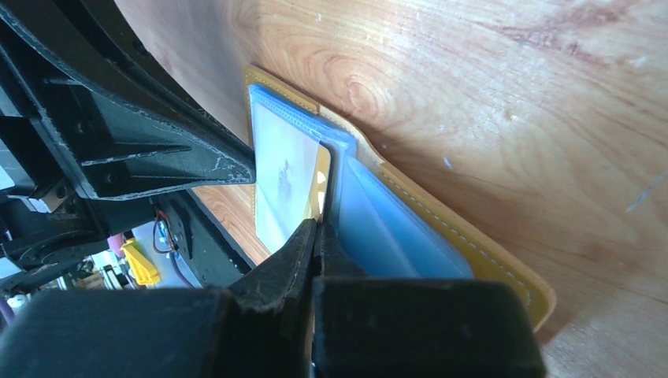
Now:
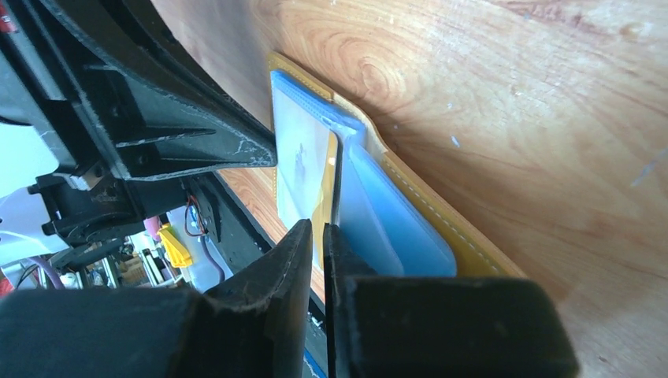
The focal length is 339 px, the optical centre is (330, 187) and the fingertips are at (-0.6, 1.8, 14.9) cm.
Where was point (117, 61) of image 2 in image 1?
[82, 76]
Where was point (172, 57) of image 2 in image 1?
[143, 71]
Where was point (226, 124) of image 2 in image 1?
[202, 140]
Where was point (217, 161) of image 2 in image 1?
[193, 179]
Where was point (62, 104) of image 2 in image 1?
[19, 121]
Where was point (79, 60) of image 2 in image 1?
[38, 73]
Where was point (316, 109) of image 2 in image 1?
[301, 121]
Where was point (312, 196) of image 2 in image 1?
[298, 213]
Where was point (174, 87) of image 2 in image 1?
[146, 102]
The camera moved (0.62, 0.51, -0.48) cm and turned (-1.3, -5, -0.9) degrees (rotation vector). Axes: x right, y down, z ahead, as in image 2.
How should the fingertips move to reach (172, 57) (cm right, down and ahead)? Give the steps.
Match in image 1: (143, 71)
Lens distortion: small
Corrected for the turn = (143, 71) rotated by (1.3, 5, 0.9) degrees = (180, 65)
Shift in x = 180 - 172 = 8 px, too small to triangulate
Estimated depth ≈ 16.5 cm
Right of the camera = (x - centre x) × depth / focal length = (172 - 330) × 16.5 / 339 = -7.7 cm
Down from the camera = (y - centre y) × depth / focal length = (57 - 187) × 16.5 / 339 = -6.3 cm
Offset = (right, down, depth) - fingertips = (-7.7, -6.3, 16.5) - (-0.6, 1.8, 14.9) = (-7.1, -8.1, 1.6) cm
Would closing now pinch that exact spot? no
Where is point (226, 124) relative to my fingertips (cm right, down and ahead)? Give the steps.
Match in image 1: (202, 140)
Lens distortion: small
Corrected for the turn = (202, 140) rotated by (1.3, 5, 0.9) degrees = (235, 132)
Shift in x = 235 - 226 = 9 px, too small to triangulate
Estimated depth ≈ 17.1 cm
Right of the camera = (x - centre x) × depth / focal length = (226 - 330) × 17.1 / 339 = -5.2 cm
Down from the camera = (y - centre y) × depth / focal length = (124 - 187) × 17.1 / 339 = -3.2 cm
Offset = (right, down, depth) - fingertips = (-5.2, -3.2, 17.1) - (-0.6, 1.8, 14.9) = (-4.6, -5.0, 2.2) cm
Would closing now pinch that exact spot? no
